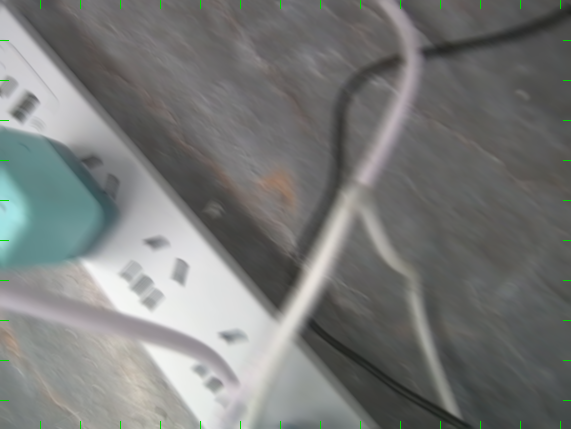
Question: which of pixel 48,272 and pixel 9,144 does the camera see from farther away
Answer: pixel 48,272

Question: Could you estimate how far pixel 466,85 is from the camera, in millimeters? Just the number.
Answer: 181

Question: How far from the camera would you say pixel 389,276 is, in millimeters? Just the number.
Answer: 166

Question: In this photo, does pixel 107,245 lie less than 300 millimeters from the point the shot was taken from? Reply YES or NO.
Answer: YES.

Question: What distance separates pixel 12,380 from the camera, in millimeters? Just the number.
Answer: 139

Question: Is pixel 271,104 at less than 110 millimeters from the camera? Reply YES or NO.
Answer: NO.

